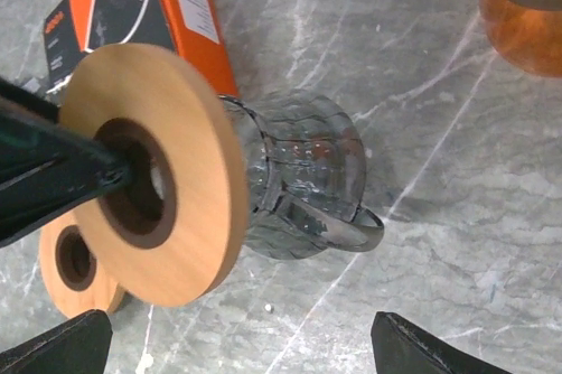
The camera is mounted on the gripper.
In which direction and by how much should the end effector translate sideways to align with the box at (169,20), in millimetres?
left: 54 mm
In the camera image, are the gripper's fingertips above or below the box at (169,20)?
below
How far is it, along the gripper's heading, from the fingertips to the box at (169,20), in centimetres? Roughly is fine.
24 cm
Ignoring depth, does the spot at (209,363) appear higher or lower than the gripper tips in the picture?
lower
